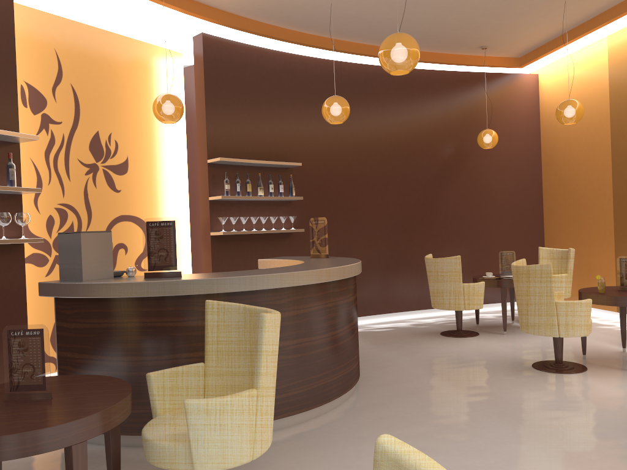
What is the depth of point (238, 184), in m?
6.600
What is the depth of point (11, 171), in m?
4.460
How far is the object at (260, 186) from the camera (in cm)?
687.6
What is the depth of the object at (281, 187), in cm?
707.5
